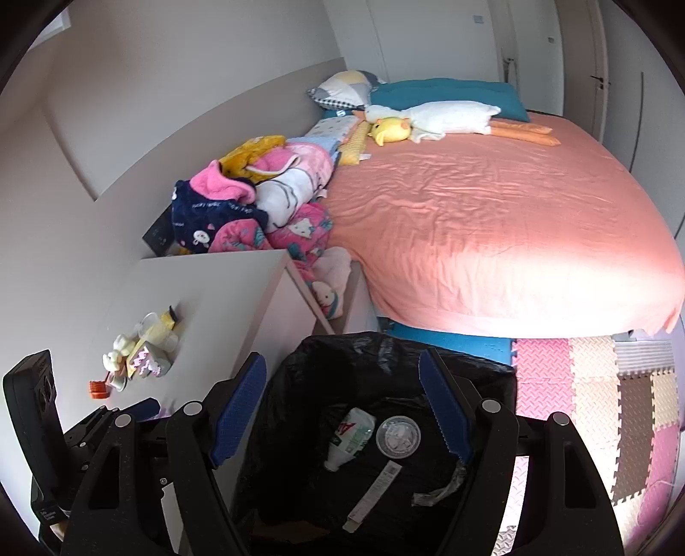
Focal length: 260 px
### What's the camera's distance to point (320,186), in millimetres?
It's roughly 902 mm from the lens.

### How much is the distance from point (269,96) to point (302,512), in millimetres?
Roughly 1537 mm in a straight line.

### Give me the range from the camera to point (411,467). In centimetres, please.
I'd estimate 38.4 cm.

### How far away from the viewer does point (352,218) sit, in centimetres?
Depth: 83.9 cm.

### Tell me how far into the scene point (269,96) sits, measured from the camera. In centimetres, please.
About 99.4 cm from the camera.

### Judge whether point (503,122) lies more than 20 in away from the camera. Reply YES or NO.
YES

